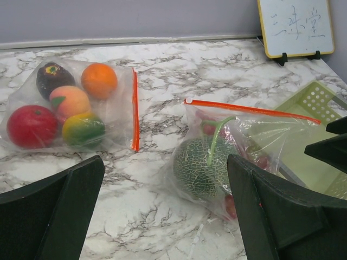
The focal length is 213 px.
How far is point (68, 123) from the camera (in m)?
0.374
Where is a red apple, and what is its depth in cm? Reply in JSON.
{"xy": [32, 126], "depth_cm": 36.0}
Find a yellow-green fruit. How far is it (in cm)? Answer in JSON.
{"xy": [84, 129], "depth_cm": 36.9}
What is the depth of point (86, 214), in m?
0.117
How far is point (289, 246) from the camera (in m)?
0.072
